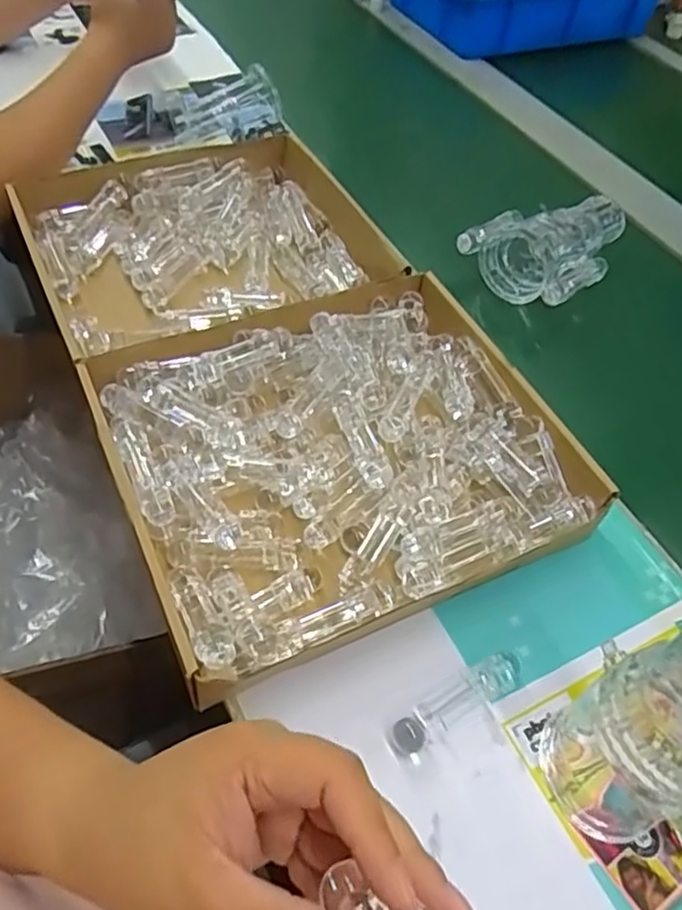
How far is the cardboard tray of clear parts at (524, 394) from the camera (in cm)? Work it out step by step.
Opposite edges: (169, 632), (611, 478)
Actual size ≈ 35.1 cm
Size in pixels = √((611 − 169)² + (632 − 478)²) = 468 px
Focal length ≈ 680 px
Depth = focal length × actual size / size in pixels = 680 × 35.1 / 468 = 51.0 cm
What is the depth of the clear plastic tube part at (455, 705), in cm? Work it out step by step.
Opposite edges: (390, 747), (518, 659)
Actual size ≈ 9.7 cm
Size in pixels = √((518 − 390)² + (747 − 659)²) = 155 px
Depth = focal length × actual size / size in pixels = 680 × 9.7 / 155 = 42.6 cm
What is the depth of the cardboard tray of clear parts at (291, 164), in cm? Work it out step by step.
Opposite edges: (41, 290), (360, 208)
Actual size ≈ 32.3 cm
Size in pixels = √((360 − 41)² + (290 − 208)²) = 329 px
Depth = focal length × actual size / size in pixels = 680 × 32.3 / 329 = 66.8 cm
